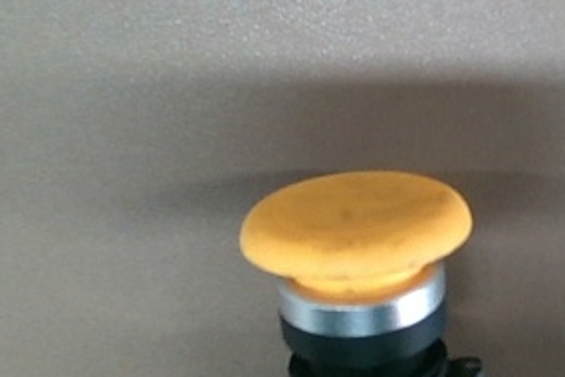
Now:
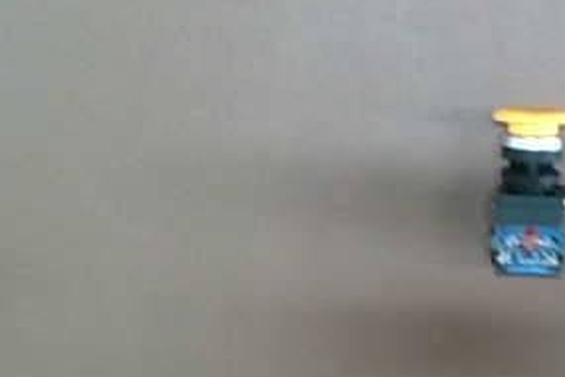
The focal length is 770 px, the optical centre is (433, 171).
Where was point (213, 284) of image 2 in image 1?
out of view
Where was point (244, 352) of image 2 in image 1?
out of view
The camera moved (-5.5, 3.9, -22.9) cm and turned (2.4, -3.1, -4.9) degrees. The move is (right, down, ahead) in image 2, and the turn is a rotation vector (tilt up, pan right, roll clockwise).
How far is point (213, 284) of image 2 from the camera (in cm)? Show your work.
Same point in image 1: out of view, so can't triangulate
Depth ≈ 40.7 cm
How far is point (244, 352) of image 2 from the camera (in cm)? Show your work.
Same point in image 1: out of view, so can't triangulate
Depth ≈ 41.0 cm
